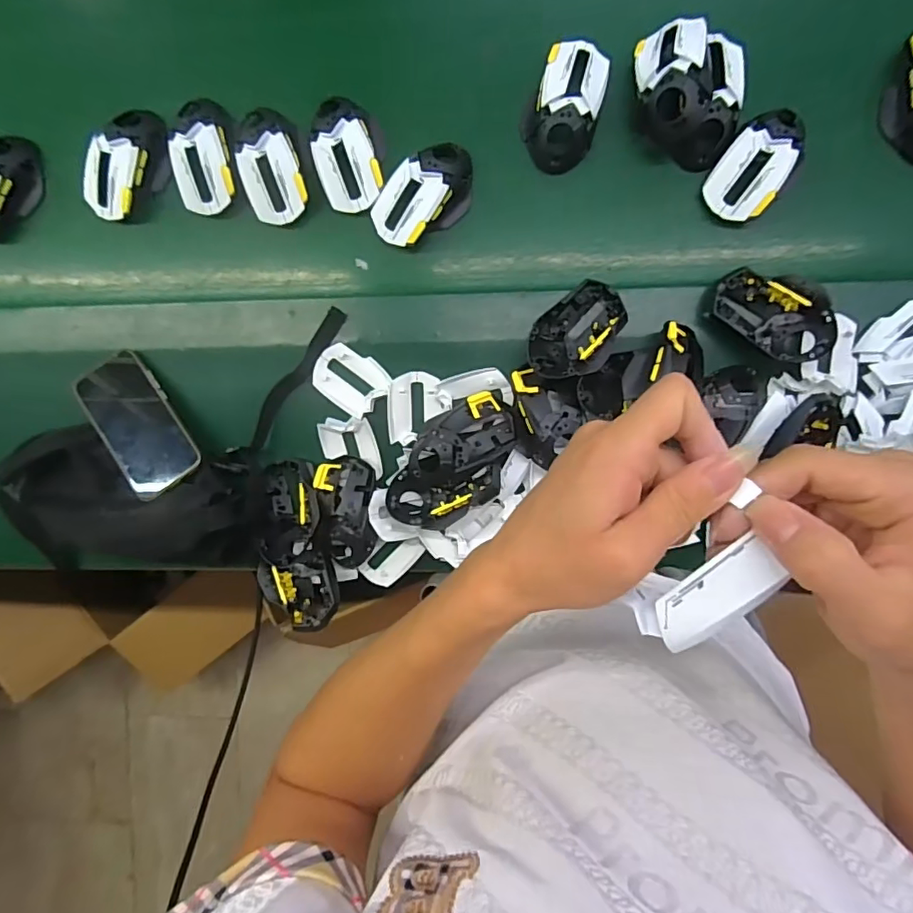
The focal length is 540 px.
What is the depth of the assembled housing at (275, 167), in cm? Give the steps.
Opposite edges: (257, 108), (282, 226)
Actual span across the view ~ 12.4 cm
Span in the image = sqrt((282 - 257)**2 + (226 - 108)**2) = 121 px
Distance = focal length * actual span / span in the image = 540 * 12.4 / 121 = 55.3 cm
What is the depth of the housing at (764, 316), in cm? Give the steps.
Opposite edges: (710, 299), (837, 334)
Actual span across the view ~ 13.0 cm
Span in the image = sqrt((837 - 710)**2 + (334 - 299)**2) = 132 px
Distance = focal length * actual span / span in the image = 540 * 13.0 / 132 = 53.2 cm
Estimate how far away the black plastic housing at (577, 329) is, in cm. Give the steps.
Opposite edges: (534, 370), (621, 300)
Actual span across the view ~ 11.4 cm
Span in the image = sqrt((621 - 534)**2 + (370 - 300)**2) = 112 px
Distance = focal length * actual span / span in the image = 540 * 11.4 / 112 = 55.0 cm
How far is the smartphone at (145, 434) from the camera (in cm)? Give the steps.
Opposite edges: (99, 365), (175, 485)
Actual span across the view ~ 15.2 cm
Span in the image = sqrt((175 - 99)**2 + (485 - 365)**2) = 142 px
Distance = focal length * actual span / span in the image = 540 * 15.2 / 142 = 57.8 cm
